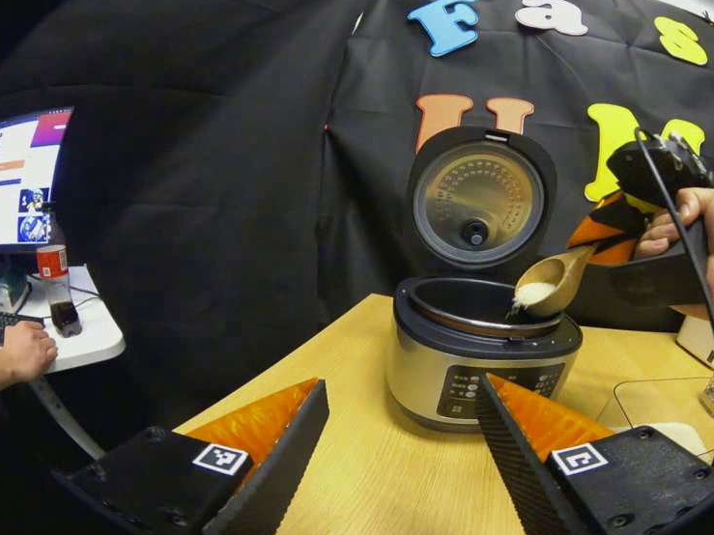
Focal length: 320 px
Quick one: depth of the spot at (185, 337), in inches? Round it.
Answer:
30 inches
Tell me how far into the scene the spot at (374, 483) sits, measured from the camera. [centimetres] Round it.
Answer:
21 centimetres
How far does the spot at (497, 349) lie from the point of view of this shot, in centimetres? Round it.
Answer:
24 centimetres
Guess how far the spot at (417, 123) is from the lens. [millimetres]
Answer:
727 millimetres
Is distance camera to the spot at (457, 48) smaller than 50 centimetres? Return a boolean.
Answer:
false
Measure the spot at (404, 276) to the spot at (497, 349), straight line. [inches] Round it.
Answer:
22 inches
